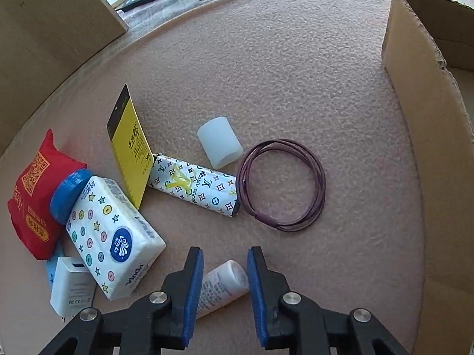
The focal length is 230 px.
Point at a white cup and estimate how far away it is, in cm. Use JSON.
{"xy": [219, 142], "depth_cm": 13.7}
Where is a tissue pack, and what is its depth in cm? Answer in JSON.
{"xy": [114, 237], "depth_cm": 13.0}
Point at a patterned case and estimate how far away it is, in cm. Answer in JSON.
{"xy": [197, 189], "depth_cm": 13.7}
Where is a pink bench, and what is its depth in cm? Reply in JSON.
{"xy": [298, 83], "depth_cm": 13.9}
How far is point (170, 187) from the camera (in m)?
0.145
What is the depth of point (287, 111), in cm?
13.8
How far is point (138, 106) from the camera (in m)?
0.185
